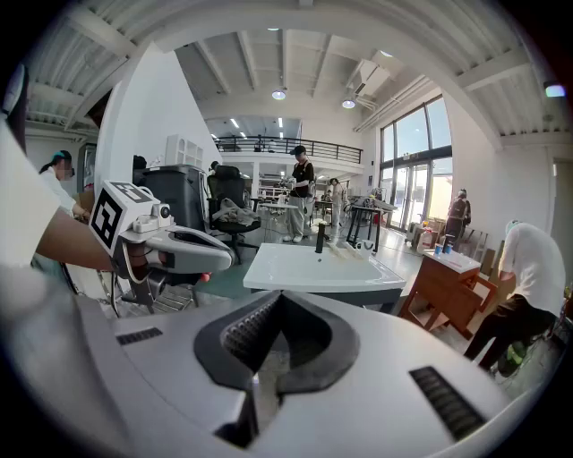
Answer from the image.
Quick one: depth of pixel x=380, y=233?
351.4 centimeters
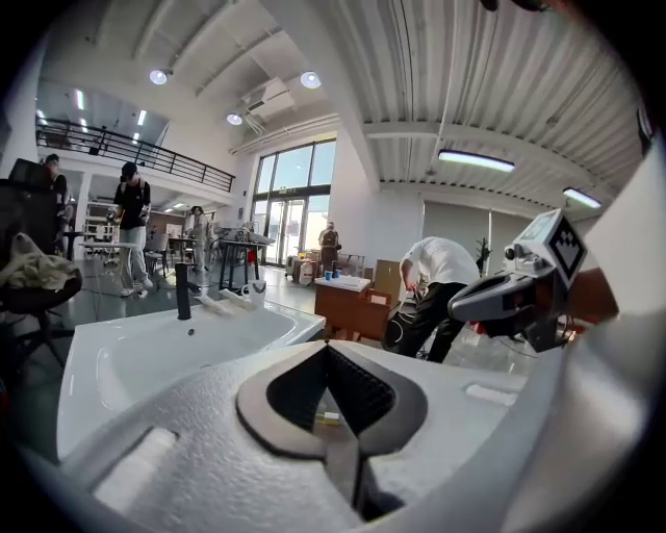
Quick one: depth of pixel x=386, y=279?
355.4 centimeters
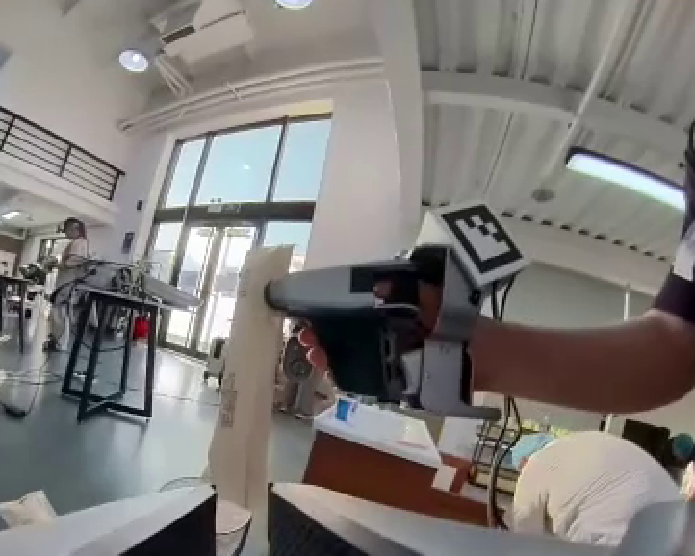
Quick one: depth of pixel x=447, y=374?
19.1 centimeters
